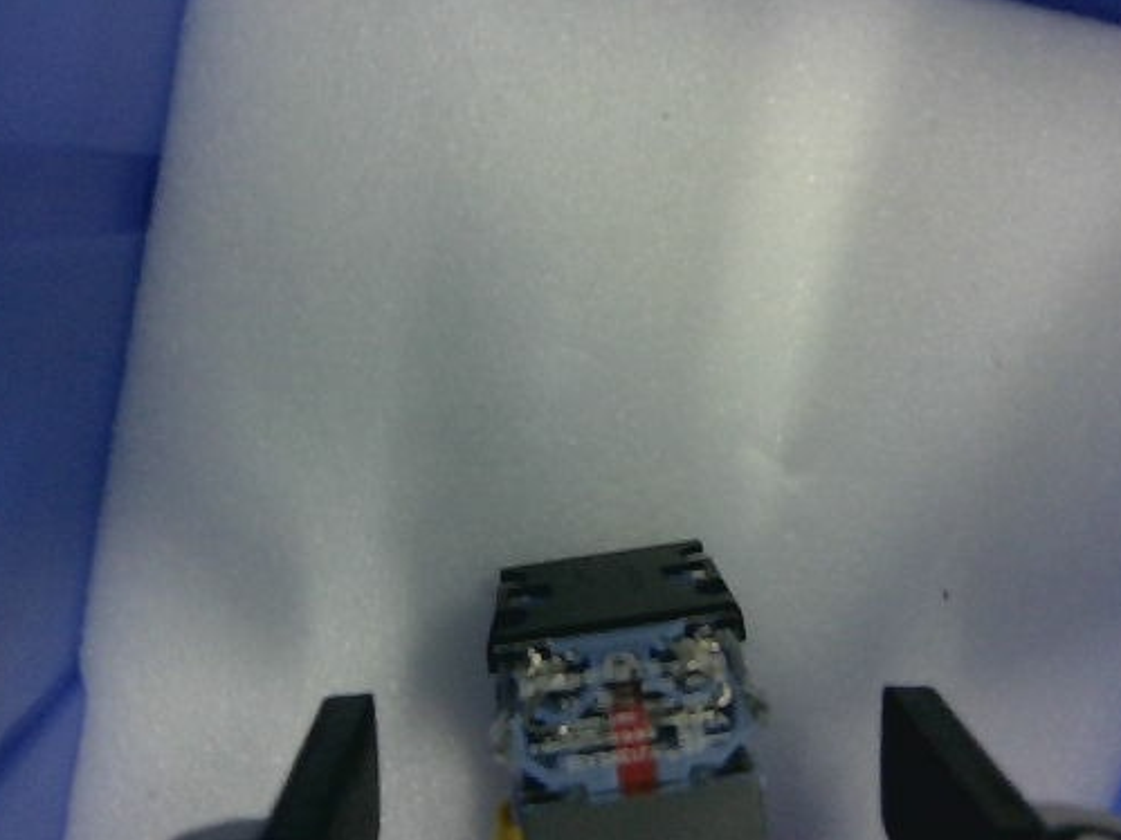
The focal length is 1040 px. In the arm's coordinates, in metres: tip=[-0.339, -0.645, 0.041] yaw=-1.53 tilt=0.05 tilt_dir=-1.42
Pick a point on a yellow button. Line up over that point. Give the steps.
Yellow button: pixel (623, 760)
Where the gripper would land: (625, 733)
Error right in the image ≈ -0.003 m
Error up in the image ≈ 0.006 m (measured in the arm's xy plane; from this camera angle, the point appears below the landing spot)
Image right, in the arm's axes = (cos(yaw), sin(yaw)) = (cos(-1.53), sin(-1.53)) = (0.041, -0.999)
Image up, in the arm's axes = (-sin(yaw), cos(yaw)) = (0.999, 0.041)
Move = error right × image right + error up × image up = -0.003 × (0.041, -0.999) + 0.006 × (0.999, 0.041) = (0.006, 0.003) m
Target = tip + move = (-0.339, -0.645) + (0.006, 0.003) = (-0.333, -0.642) m
Distance to move = √(0.006² + 0.003²) = 0.007 m
Lined up to begin with (within 0.02 m)? 0.007 < 0.02, so yes
